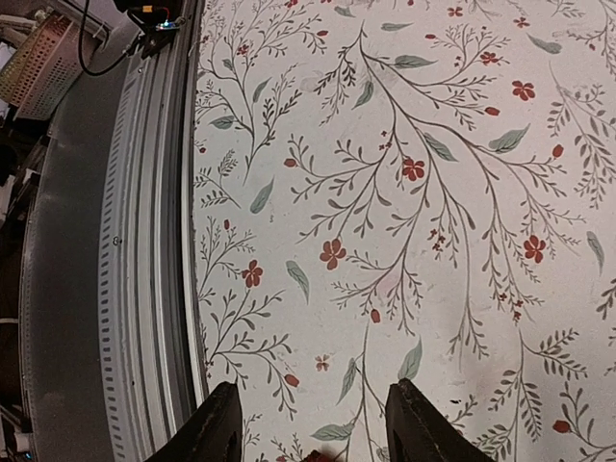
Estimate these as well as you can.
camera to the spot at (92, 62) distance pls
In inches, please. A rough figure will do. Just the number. 24
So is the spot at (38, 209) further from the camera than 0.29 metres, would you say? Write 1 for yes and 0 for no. 1
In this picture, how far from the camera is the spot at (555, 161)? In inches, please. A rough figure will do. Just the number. 6
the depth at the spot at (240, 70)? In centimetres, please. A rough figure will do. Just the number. 30
